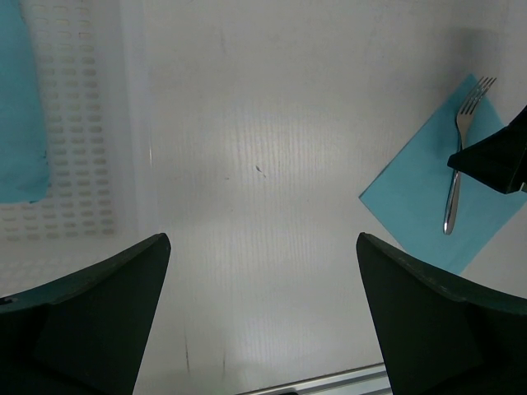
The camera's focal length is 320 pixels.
Assuming grippers parked at each side edge of the image and the closer one picks things up, will the left gripper pick up the white perforated basket @ <82, 123>?
yes
If the image were rotated a full 360 degrees, which side would the white perforated basket @ <82, 123> be on, left or right?
left
